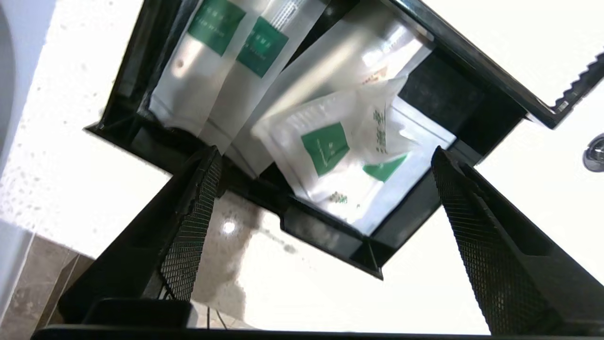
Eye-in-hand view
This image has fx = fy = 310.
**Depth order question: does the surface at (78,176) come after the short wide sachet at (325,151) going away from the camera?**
Yes.

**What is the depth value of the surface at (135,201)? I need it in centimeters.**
About 24.2 centimeters from the camera.

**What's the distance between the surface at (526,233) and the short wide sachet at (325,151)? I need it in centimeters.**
Best guess: 12.9 centimeters.

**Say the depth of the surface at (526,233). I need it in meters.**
The depth is 0.084 meters.

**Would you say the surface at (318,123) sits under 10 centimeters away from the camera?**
No.

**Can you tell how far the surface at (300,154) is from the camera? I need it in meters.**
I'd say 0.202 meters.

